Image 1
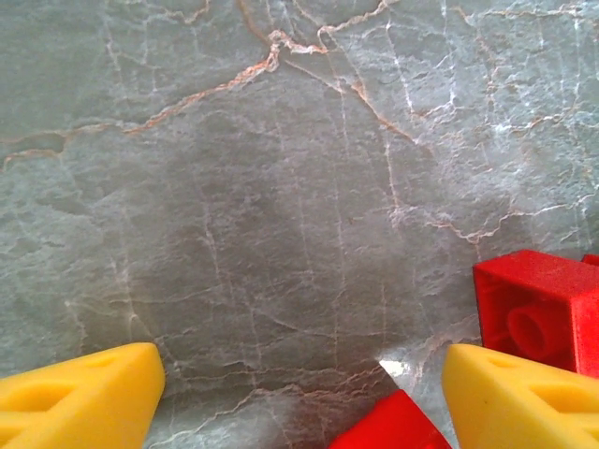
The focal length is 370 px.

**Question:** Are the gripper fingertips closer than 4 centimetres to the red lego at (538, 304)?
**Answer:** No

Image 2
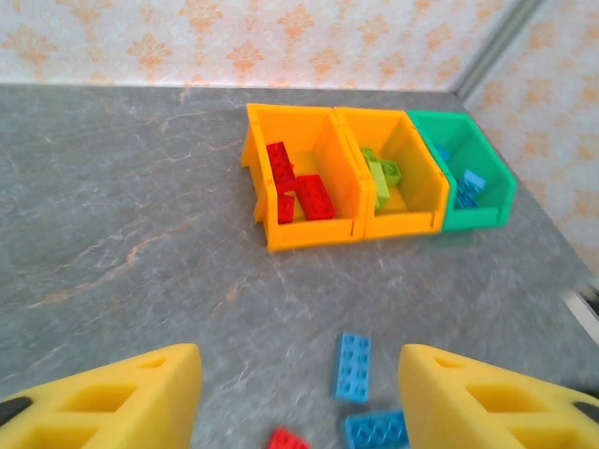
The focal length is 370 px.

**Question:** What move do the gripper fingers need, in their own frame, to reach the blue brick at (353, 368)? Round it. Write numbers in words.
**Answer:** Right by six centimetres, down by twenty-two centimetres, forward by twenty centimetres

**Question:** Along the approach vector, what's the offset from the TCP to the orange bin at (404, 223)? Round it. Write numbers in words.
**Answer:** Thirty-five centimetres

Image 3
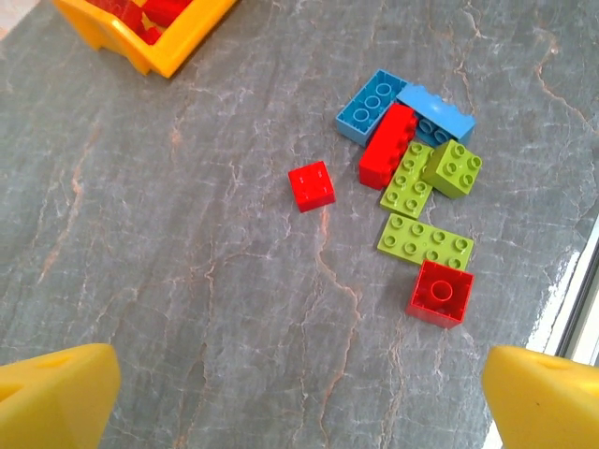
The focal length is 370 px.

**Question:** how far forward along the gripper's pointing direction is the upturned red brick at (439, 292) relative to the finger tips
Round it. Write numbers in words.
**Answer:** Thirteen centimetres

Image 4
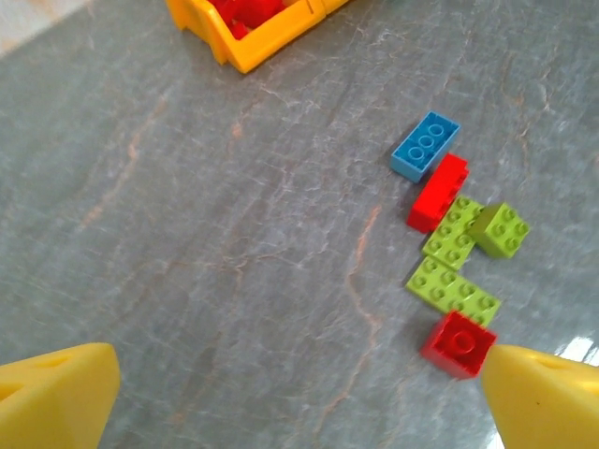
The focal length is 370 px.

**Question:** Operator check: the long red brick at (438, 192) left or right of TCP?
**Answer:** Right

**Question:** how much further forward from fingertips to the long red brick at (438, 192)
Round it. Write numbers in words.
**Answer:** Twenty-one centimetres

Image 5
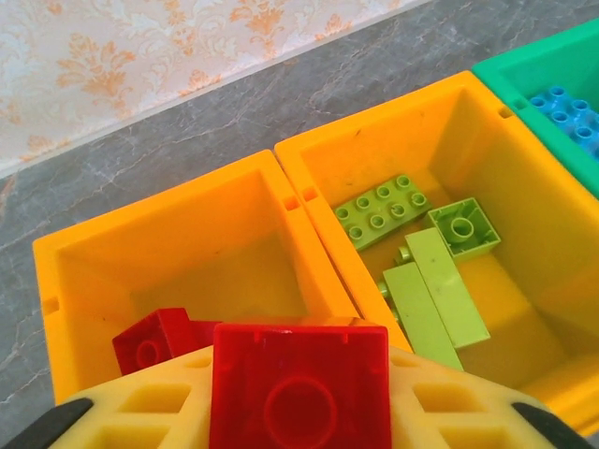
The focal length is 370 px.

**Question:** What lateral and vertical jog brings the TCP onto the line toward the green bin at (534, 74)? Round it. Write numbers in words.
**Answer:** Right by fourteen centimetres, up by six centimetres

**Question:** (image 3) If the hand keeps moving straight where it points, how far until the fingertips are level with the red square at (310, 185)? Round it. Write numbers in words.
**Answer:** Twenty-two centimetres

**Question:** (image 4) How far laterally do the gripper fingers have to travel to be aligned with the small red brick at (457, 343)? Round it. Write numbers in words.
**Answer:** Right by ten centimetres

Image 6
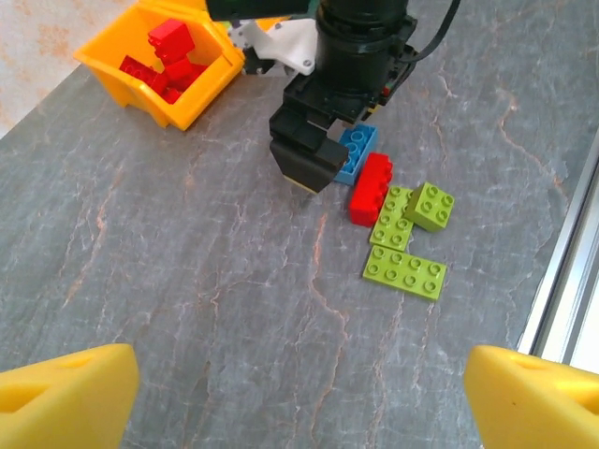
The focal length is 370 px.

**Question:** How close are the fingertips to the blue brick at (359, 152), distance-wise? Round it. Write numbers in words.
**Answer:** Thirty-one centimetres

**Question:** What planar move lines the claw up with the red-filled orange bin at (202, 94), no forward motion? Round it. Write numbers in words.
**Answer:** Left by twelve centimetres, up by two centimetres

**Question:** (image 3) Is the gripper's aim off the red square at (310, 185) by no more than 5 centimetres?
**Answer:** Yes

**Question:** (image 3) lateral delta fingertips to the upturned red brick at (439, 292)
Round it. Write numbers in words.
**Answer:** Right by nine centimetres

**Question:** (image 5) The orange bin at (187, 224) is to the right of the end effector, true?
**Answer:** No

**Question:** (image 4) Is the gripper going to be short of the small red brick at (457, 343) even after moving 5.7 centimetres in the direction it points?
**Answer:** Yes

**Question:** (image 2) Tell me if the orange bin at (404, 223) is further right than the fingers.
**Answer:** Yes

